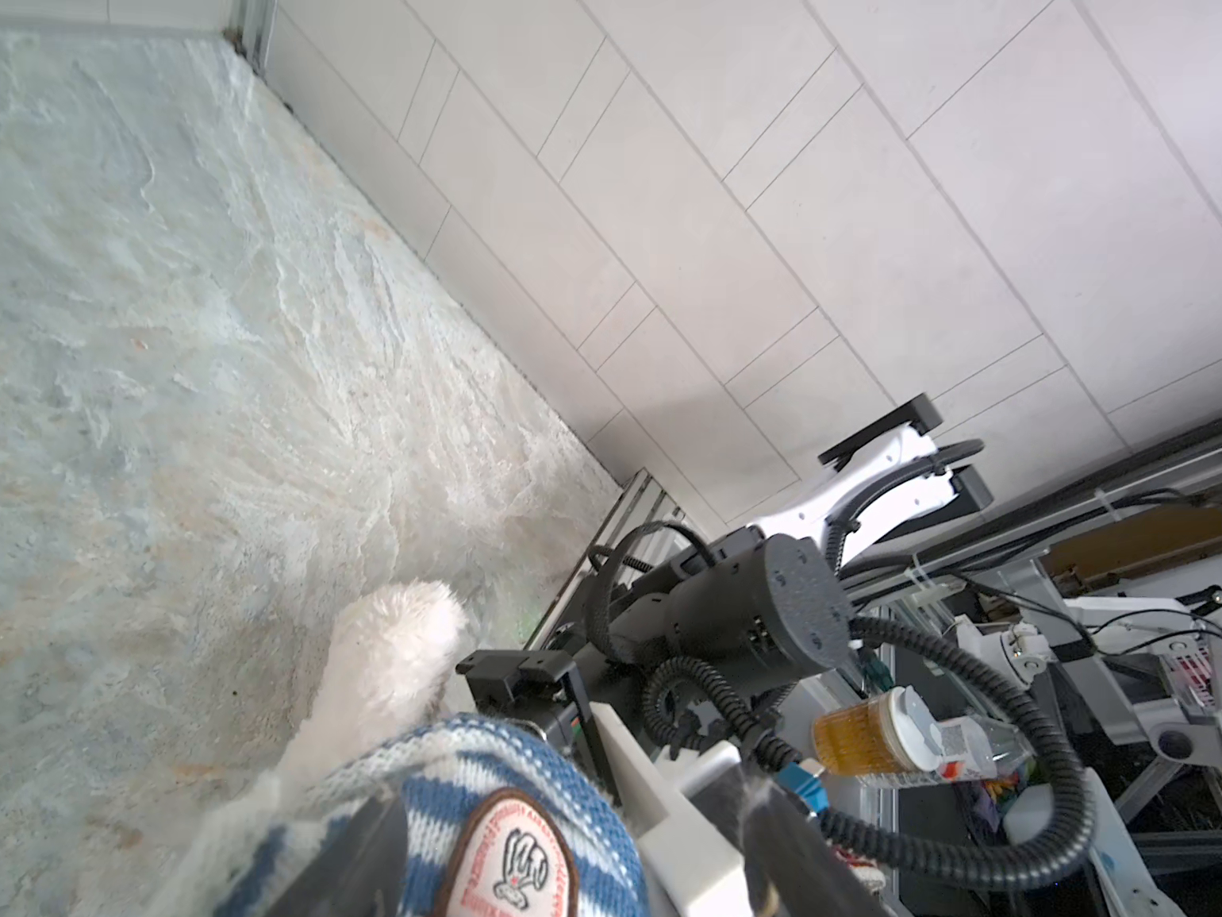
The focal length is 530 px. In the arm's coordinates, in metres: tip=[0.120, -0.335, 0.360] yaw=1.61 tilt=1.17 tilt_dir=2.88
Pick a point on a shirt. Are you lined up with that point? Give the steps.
Shirt: at (497, 759)
Going straight down, the gripper lands at: (234, 886)
Gap right in the image ≈ 0.007 m
Gap up in the image ≈ 0.016 m
Image right, in the arm's axes = (cos(yaw), sin(yaw)) = (cos(1.61), sin(1.61)) = (-0.039, 0.999)
Image up, in the arm's axes = (-sin(yaw), cos(yaw)) = (-0.999, -0.039)
Move = gap right × image right + gap up × image up = 0.007 × (-0.039, 0.999) + 0.016 × (-0.999, -0.039) = (-0.016, 0.006) m
New position = tip + move = (0.120, -0.335) + (-0.016, 0.006) = (0.104, -0.329) m
Length of the move = √((-0.016)² + 0.006²) = 0.017 m
Lined up (within 0.02 m)? 0.017 < 0.02, so yes
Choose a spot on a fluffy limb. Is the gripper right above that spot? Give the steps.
Fluffy limb: at (397, 652)
Going straight down, the gripper lands at: (234, 886)
Gap right in the image ≈ 0.004 m
Gap up in the image ≈ 0.068 m
Image right, in the arm's axes = (cos(yaw), sin(yaw)) = (cos(1.61), sin(1.61)) = (-0.039, 0.999)
Image up, in the arm's axes = (-sin(yaw), cos(yaw)) = (-0.999, -0.039)
Move = gap right × image right + gap up × image up = 0.004 × (-0.039, 0.999) + 0.068 × (-0.999, -0.039) = (-0.068, 0.001) m
New position = tip + move = (0.120, -0.335) + (-0.068, 0.001) = (0.052, -0.334) m
Length of the move = √((-0.068)² + 0.001²) = 0.068 m
Lined up (within 0.02 m)? 0.068 ≥ 0.02, so no
